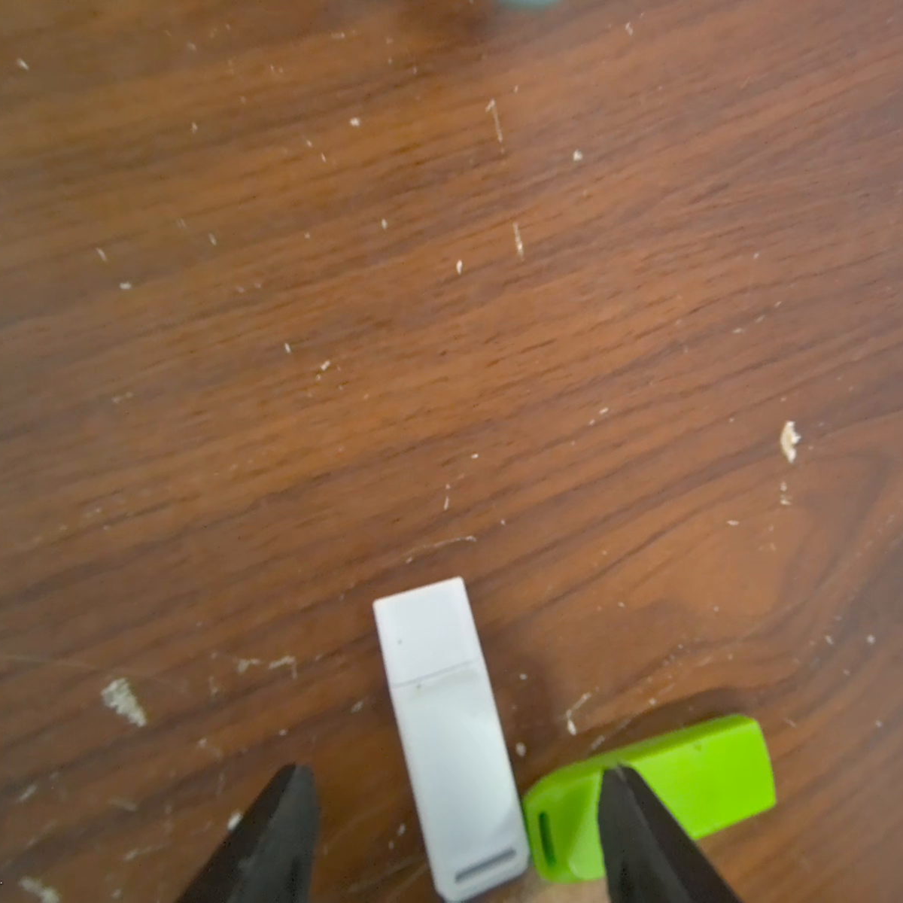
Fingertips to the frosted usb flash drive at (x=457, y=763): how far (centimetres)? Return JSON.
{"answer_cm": 0.2}
